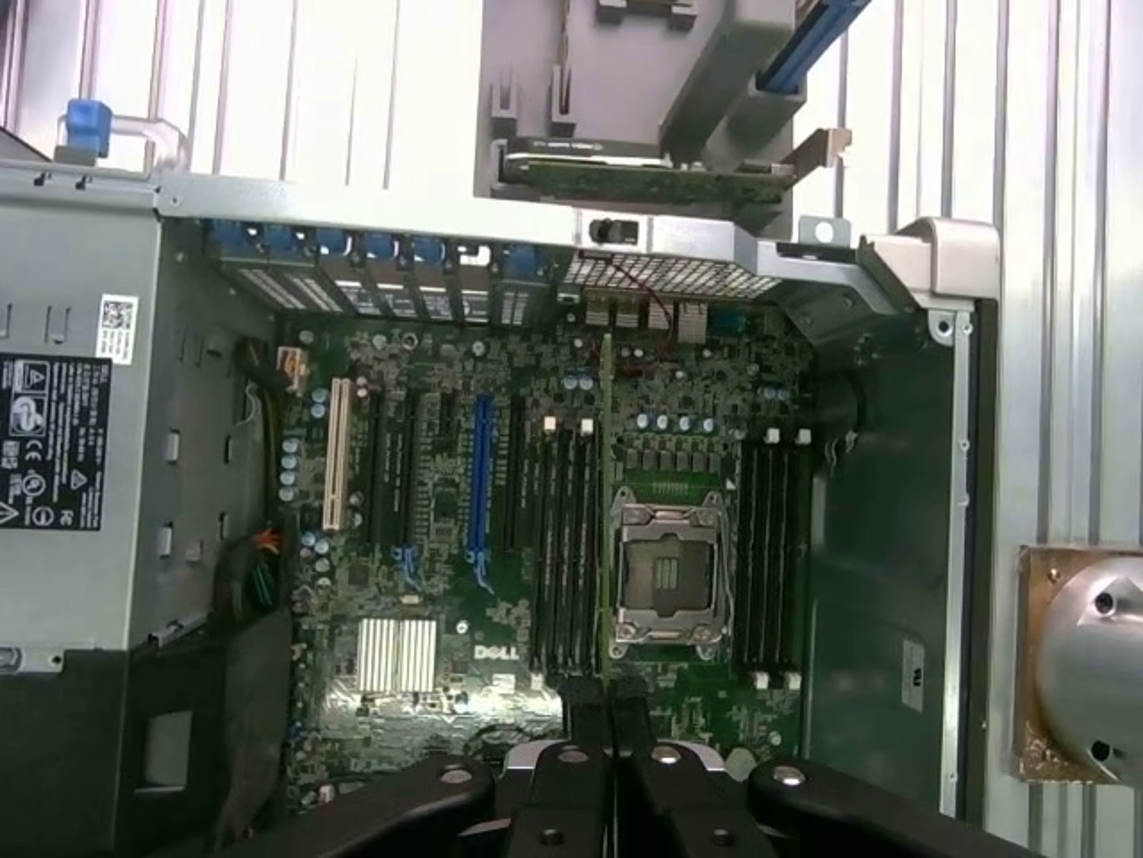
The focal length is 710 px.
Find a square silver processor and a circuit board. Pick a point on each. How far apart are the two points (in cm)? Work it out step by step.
Square silver processor: pixel (672, 549), depth: about 42.4 cm
Circuit board: pixel (458, 588), depth: about 41.0 cm
Gap in the image plane: about 12.9 cm
Depth gap = 42.4 - 41.0 = 1.4 cm
Straight-line distance = sqrt(gap in the image plane^2 + depth gap^2) = sqrt(12.9^2 + 1.4^2) = 13.0 cm
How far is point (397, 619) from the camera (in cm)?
40.3
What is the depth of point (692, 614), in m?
0.422
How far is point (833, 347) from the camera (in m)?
0.389
